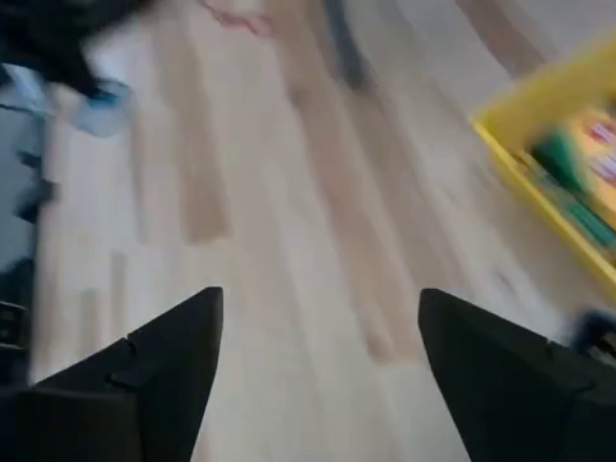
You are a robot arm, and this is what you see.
How much more remote from the camera is the spot at pixel (365, 359) than the spot at pixel (565, 430)? Answer in a sentence. The camera's distance to the spot at pixel (365, 359) is greater than its distance to the spot at pixel (565, 430) by 23.5cm.
depth of the spot at pixel (534, 416)
Answer in a sentence. The distance from the camera to the spot at pixel (534, 416) is 6.6cm.
If I'm looking through this camera, how far away is the spot at pixel (40, 424)? Answer in a sentence. The spot at pixel (40, 424) has a depth from the camera of 3.8cm.
How far does the camera sit from the spot at pixel (309, 104)? Answer in a sentence. The camera's distance to the spot at pixel (309, 104) comes out to 40.5cm.
Using depth, how far is the spot at pixel (565, 430) from the spot at pixel (525, 108)? Reply in plain English. Straight-line distance, the spot at pixel (565, 430) to the spot at pixel (525, 108): 27.0cm.
What's the depth of the spot at pixel (525, 108) in this frame? Answer in a sentence. The range from the camera to the spot at pixel (525, 108) is 28.3cm.
How much distance separates the camera from the spot at pixel (458, 71)? Answer in a sentence. The distance from the camera to the spot at pixel (458, 71) is 36.5cm.
How far do you reckon the spot at pixel (365, 359) is from the spot at pixel (309, 104)? Answer in a sentence. The spot at pixel (365, 359) and the spot at pixel (309, 104) sit about 24.3cm from each other.
